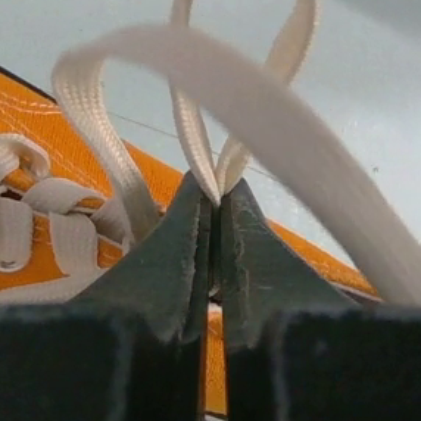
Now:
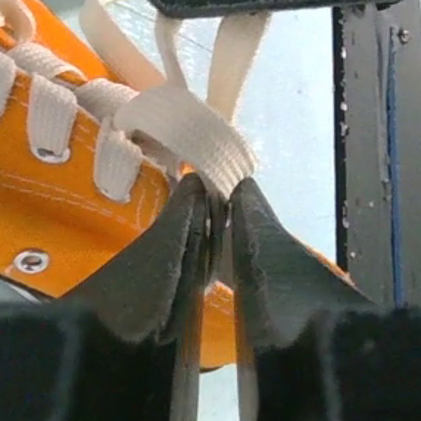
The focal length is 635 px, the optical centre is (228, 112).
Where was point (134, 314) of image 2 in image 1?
on the gripper
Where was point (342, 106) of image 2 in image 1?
out of view
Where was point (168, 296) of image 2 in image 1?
on the gripper
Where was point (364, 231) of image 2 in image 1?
out of view
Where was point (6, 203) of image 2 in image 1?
hidden
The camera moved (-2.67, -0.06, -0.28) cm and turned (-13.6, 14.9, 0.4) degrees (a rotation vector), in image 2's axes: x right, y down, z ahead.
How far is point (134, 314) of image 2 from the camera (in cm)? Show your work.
Match in image 1: it moves with the camera, so can't triangulate
Depth ≈ 7.2 cm
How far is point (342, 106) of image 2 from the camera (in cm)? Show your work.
Match in image 1: out of view, so can't triangulate
Depth ≈ 37.1 cm
